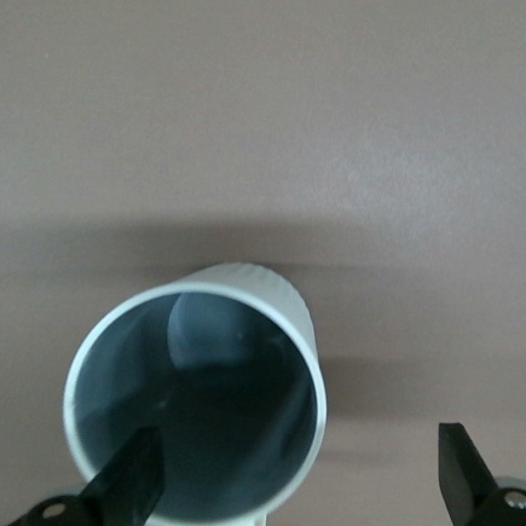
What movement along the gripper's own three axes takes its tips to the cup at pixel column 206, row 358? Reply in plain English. From the current fingertip position, the cup at pixel column 206, row 358 is reached by moving 5.2 cm left, 0.3 cm up and 7.5 cm forward.
